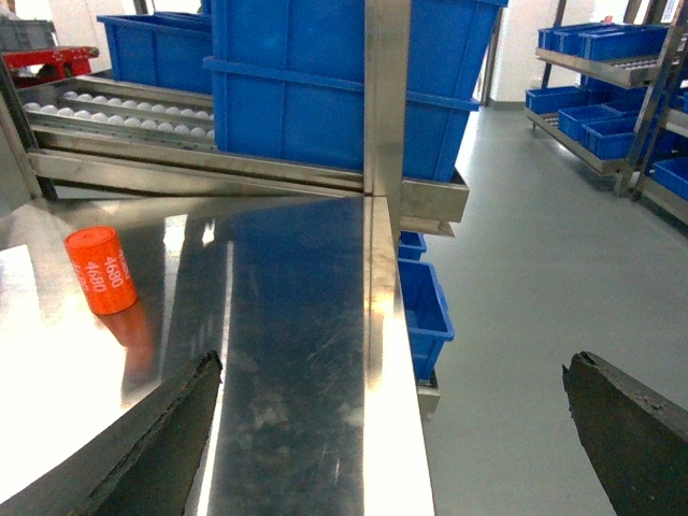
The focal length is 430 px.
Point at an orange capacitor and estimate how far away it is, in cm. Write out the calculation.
Position in the image: (94, 247)
Edges: (87, 228), (115, 312)
Size in pixels = sqrt((115 - 87)**2 + (312 - 228)**2) = 89 px
Physical size ~ 9.2 cm
Depth = focal length * physical size / size in pixels = 430 * 9.2 / 89 = 44.4 cm
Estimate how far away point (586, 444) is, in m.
0.092
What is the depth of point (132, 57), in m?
1.155
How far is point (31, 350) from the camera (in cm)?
41.2
